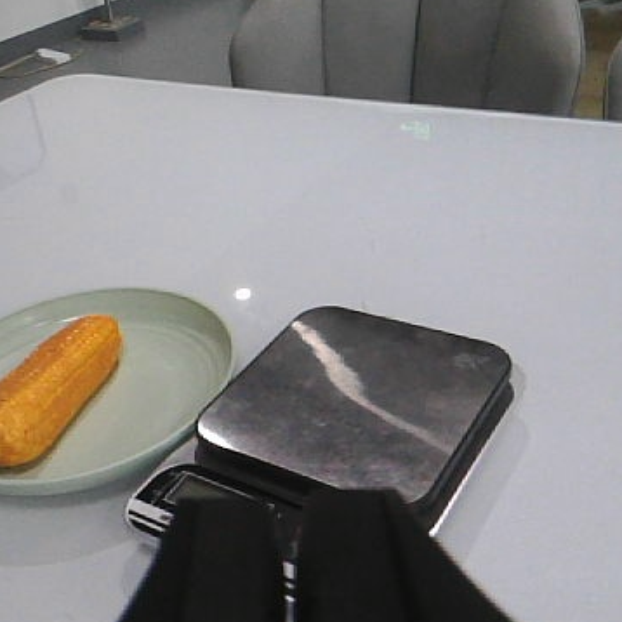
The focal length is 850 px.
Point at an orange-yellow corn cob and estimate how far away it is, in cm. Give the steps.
Position in the image: (44, 388)
Edges: (21, 363), (76, 418)
Size in the image = √((76 - 21)² + (418 - 363)²) = 78 px
Real size ≈ 4.6 cm
Depth = focal length × real size / size in the image = 850 × 4.6 / 78 = 50.1 cm
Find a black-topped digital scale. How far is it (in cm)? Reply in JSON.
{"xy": [358, 402], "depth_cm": 45.3}
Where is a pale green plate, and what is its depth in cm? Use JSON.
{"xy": [172, 381], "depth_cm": 54.1}
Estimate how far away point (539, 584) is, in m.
0.390
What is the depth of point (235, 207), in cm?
76.5
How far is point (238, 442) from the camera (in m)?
0.438
